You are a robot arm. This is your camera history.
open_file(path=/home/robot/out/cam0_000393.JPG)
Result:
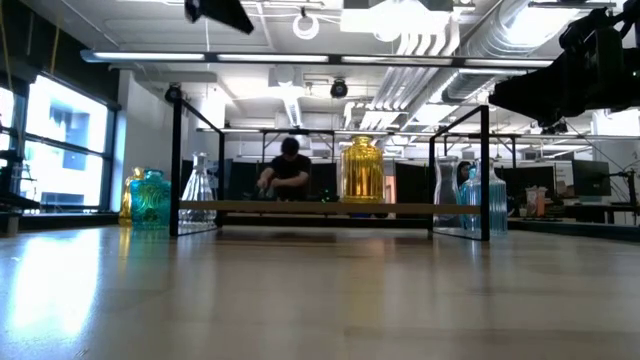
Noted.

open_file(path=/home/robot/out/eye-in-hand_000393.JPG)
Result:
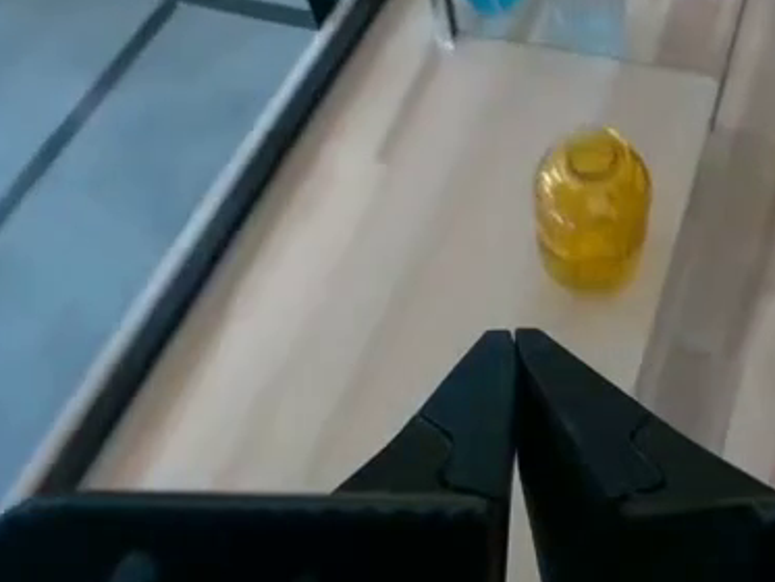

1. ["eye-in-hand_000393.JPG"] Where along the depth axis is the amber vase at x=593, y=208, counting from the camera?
That's 338 millimetres.
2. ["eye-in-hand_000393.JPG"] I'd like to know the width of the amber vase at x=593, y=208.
Looks like 59 millimetres.
